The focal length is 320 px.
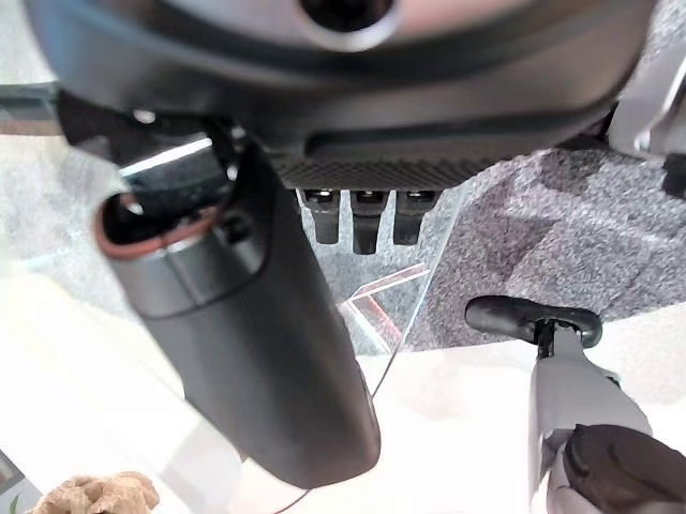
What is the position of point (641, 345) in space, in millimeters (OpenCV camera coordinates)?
(498, 126, 527)

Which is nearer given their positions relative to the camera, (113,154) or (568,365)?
(113,154)

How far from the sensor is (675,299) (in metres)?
0.487

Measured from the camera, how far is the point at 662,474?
0.657 feet

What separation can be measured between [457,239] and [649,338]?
34.5cm

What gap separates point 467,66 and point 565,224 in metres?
0.574

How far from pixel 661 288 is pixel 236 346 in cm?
66.9

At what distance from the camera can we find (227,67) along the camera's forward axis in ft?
0.141

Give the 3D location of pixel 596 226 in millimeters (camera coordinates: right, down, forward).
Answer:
(394, -66, 493)

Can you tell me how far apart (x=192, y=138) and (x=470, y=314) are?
58.2cm

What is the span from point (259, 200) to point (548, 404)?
359mm

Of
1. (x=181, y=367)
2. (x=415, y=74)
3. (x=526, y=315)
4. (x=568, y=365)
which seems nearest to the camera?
(x=415, y=74)

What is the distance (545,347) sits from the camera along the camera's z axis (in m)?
0.465

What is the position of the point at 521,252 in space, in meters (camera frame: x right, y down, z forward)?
(0.304, -0.028, 0.538)

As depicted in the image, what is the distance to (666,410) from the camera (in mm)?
542

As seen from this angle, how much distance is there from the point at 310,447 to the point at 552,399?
32.2cm

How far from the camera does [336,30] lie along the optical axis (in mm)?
40

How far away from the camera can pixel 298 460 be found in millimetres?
85

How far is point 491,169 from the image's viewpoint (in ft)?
1.686

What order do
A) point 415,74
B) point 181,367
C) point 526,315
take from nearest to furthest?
point 415,74 → point 181,367 → point 526,315

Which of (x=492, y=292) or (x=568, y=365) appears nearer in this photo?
(x=568, y=365)

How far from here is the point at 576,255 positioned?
514mm

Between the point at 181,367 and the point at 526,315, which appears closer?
the point at 181,367
